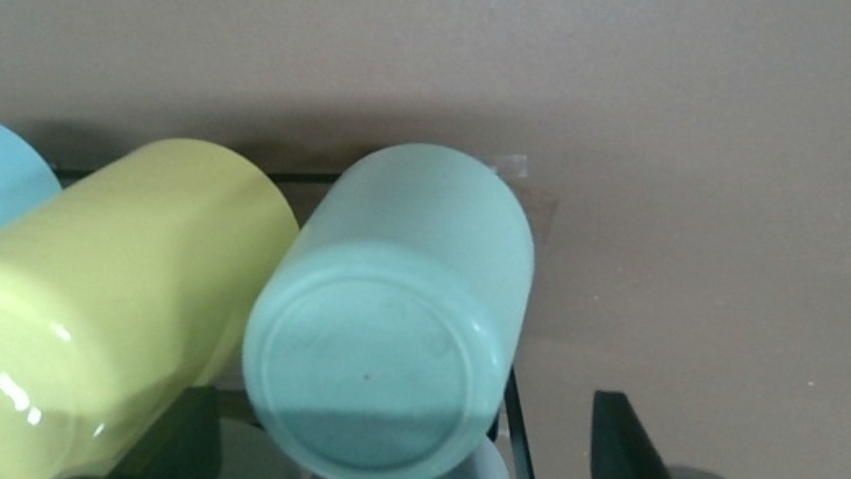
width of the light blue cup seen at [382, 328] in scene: 5.8 cm
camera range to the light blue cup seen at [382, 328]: 13.8 cm
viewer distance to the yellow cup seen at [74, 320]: 13.2 cm
